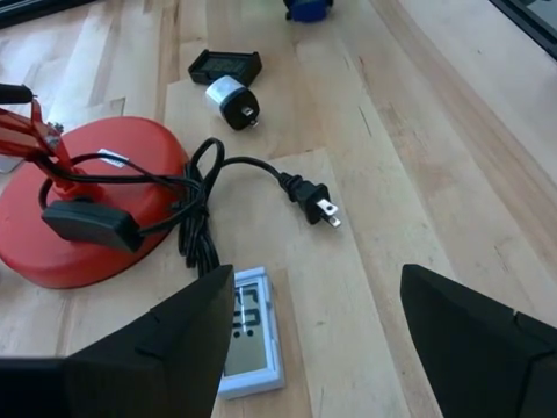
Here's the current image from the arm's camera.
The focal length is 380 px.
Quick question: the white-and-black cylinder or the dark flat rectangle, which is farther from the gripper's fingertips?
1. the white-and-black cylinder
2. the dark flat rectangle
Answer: 2
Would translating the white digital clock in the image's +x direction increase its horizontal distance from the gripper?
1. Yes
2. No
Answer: 2
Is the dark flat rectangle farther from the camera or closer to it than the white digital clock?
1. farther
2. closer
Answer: 1
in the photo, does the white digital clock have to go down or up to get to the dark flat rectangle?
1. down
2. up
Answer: 2
